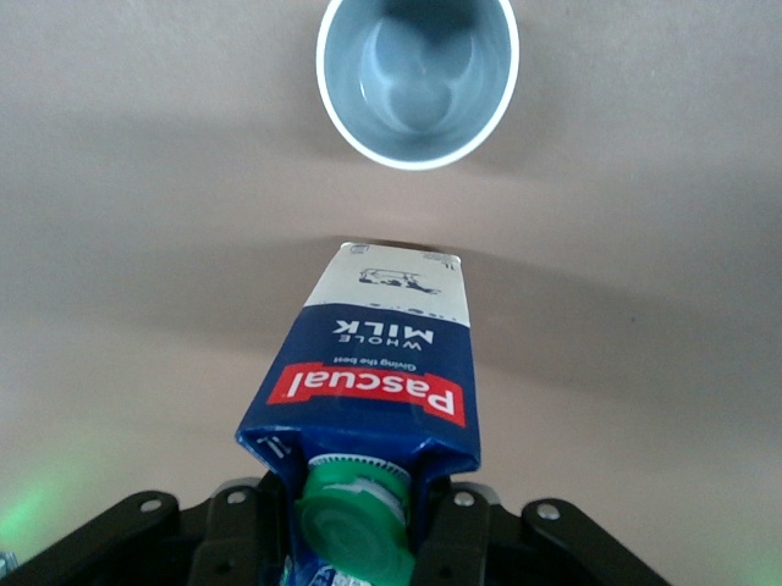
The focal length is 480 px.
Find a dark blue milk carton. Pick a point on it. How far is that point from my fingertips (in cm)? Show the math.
Where the fingertips would meet: pixel (365, 477), depth ~ 16.4 cm
Dark blue milk carton: pixel (362, 414), depth ~ 11.8 cm
Ahead = object depth - fingertip depth = 11.8 - 16.4 = -4.6 cm
Right of the fingertips ~ 0.2 cm
Down from the fingertips ~ -3.3 cm
Distance = sqrt(ahead**2 + right**2 + down**2) = sqrt((-4.6)**2 + 0.2**2 + (-3.3)**2) = 5.7 cm
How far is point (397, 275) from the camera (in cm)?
20.8
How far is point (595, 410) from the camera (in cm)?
36.4
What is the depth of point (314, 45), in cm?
27.6
